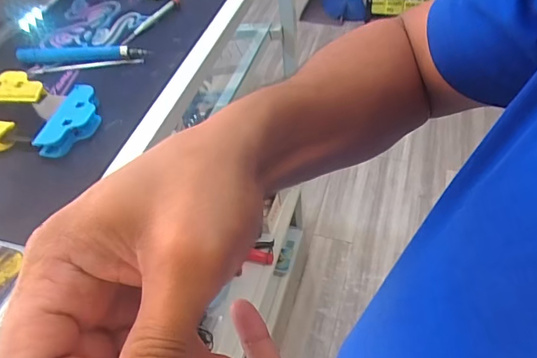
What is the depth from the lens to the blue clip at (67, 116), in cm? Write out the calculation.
Edges: (93, 87), (39, 155)
Real size parallel to the image plane ≈ 10.1 cm
Apparent size = √((93 - 39)² + (155 - 87)²) = 87 px
Focal length ≈ 420 px
Distance = focal length × real size / apparent size = 420 × 10.1 / 87 = 48.8 cm
